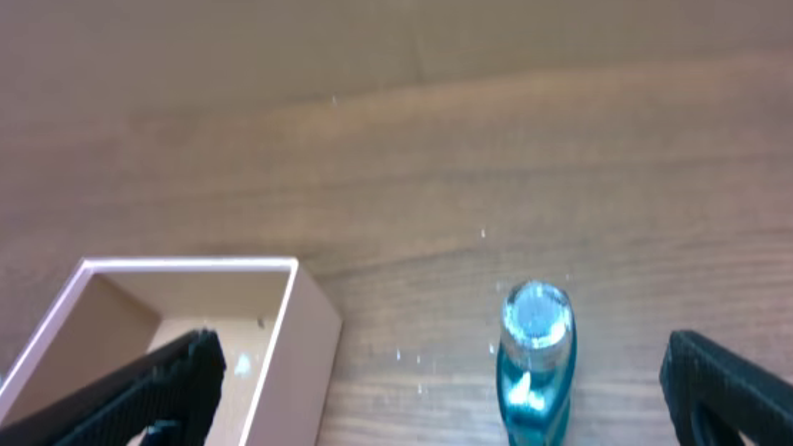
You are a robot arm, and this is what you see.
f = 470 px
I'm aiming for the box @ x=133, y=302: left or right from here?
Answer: left
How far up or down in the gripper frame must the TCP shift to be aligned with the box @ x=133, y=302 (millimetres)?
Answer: down 189 mm
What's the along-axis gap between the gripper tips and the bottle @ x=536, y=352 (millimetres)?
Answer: 78 mm
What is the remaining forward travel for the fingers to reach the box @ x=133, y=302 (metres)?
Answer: 0.252 m
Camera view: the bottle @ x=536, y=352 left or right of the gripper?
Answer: right
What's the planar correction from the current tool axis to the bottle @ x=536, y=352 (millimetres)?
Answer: right 42 mm, down 74 mm
